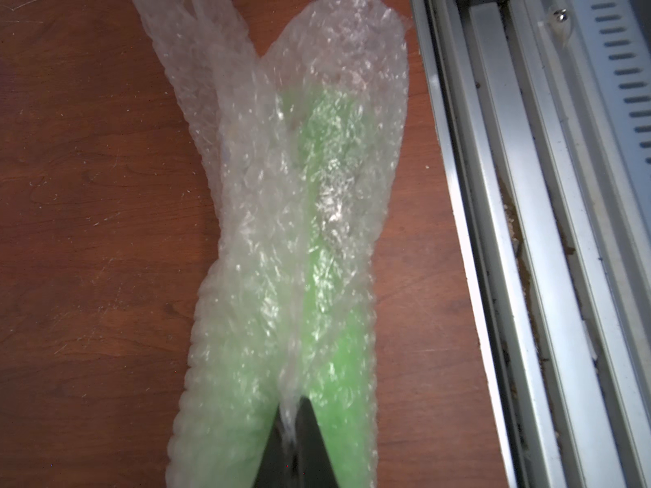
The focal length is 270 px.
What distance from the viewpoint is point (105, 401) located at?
0.165 meters

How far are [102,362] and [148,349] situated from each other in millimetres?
34

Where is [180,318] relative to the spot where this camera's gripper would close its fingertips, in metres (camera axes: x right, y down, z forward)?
(-0.090, -0.005, 0.084)

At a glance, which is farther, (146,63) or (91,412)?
(146,63)

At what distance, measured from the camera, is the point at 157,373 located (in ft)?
0.556

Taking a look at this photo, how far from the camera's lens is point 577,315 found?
0.185 m

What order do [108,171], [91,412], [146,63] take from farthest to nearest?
[146,63] > [108,171] > [91,412]

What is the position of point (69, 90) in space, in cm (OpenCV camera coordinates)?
(-22.5, -12.6, 22.0)

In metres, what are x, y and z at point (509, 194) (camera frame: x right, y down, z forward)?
(0.126, -0.032, 0.207)

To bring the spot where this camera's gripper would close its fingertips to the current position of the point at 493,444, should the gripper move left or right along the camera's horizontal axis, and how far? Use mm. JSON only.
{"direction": "right", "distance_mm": 107}

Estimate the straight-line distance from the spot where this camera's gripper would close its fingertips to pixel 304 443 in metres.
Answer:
0.024

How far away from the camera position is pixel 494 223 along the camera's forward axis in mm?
197

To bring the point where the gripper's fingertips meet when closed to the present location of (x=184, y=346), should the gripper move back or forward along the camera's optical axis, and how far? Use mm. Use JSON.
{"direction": "forward", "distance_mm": 80}

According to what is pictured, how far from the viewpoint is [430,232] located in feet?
0.641

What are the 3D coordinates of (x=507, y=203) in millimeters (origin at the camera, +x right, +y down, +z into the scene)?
(125, -26, 205)

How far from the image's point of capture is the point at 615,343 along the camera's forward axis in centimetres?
18.1

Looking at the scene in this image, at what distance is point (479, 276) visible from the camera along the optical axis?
0.652 ft

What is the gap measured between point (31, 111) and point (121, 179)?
117 millimetres

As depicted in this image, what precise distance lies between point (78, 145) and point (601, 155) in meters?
0.390

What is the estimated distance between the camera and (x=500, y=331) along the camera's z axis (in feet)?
0.615

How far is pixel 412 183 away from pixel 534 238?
0.277 ft

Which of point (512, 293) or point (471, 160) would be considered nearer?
point (512, 293)

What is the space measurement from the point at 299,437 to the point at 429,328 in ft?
0.427

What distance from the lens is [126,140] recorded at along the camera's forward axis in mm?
208

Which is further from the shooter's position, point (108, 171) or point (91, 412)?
point (108, 171)

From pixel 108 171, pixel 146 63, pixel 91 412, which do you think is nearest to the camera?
pixel 91 412

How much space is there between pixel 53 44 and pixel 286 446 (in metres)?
0.367
